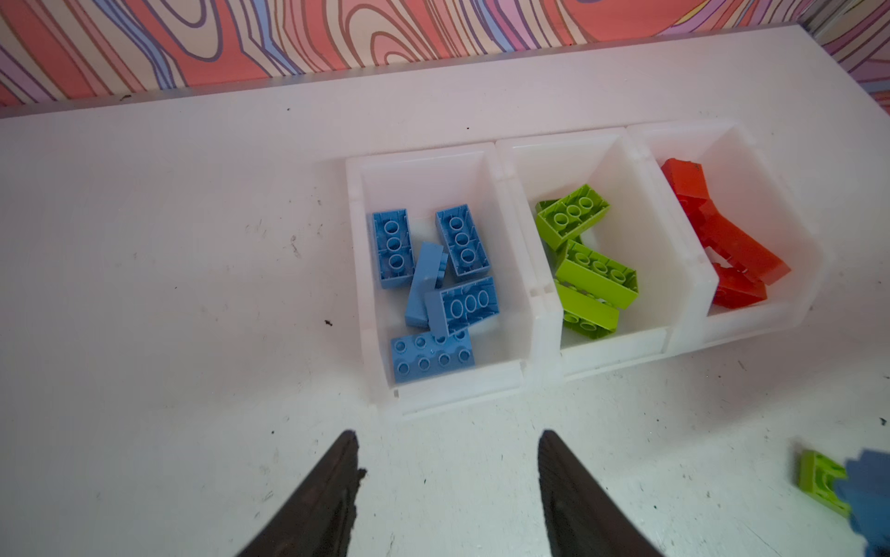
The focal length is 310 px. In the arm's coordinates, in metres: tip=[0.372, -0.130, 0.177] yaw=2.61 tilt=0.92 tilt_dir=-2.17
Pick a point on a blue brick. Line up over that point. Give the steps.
Blue brick: at (459, 306)
Where the gripper would land: (427, 441)
Error right in the picture ≈ 0.021 m
Error up in the picture ≈ 0.088 m
Picture right, in the arm's axes = (cos(yaw), sin(yaw)) = (cos(2.61), sin(2.61)) = (-0.862, 0.507)
Picture up, in the arm's axes = (-sin(yaw), cos(yaw)) = (-0.507, -0.862)
Move = error right * picture right + error up * picture up = 0.021 * (-0.862, 0.507) + 0.088 * (-0.507, -0.862) = (-0.063, -0.065) m
Goal = tip + move = (0.372, -0.130) + (-0.063, -0.065) = (0.309, -0.195) m
Distance to move = sqrt((-0.063)^2 + (-0.065)^2) = 0.091 m
Lined up before moving (within 0.02 m)? 0.091 >= 0.02, so no
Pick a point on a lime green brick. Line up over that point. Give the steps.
Lime green brick: at (591, 318)
Where the gripper would land: (427, 441)
Error right in the picture ≈ 0.131 m
Error up in the picture ≈ 0.083 m
Picture right, in the arm's axes = (cos(yaw), sin(yaw)) = (cos(2.61), sin(2.61)) = (-0.862, 0.507)
Picture up, in the arm's axes = (-sin(yaw), cos(yaw)) = (-0.507, -0.862)
Move = error right * picture right + error up * picture up = 0.131 * (-0.862, 0.507) + 0.083 * (-0.507, -0.862) = (-0.155, -0.005) m
Goal = tip + move = (0.372, -0.130) + (-0.155, -0.005) = (0.217, -0.135) m
Distance to move = sqrt((-0.155)^2 + (-0.005)^2) = 0.155 m
Lined up before moving (within 0.02 m)? 0.155 >= 0.02, so no
